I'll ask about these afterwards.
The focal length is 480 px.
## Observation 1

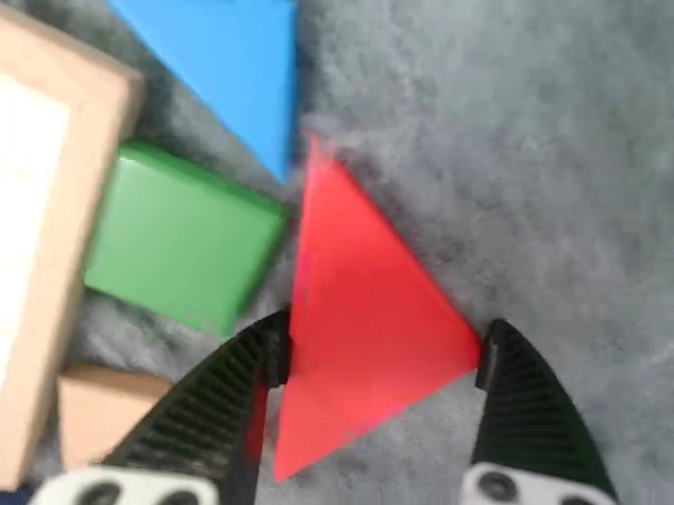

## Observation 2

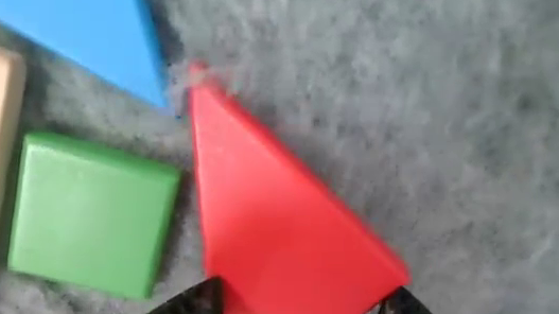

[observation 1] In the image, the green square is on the left.
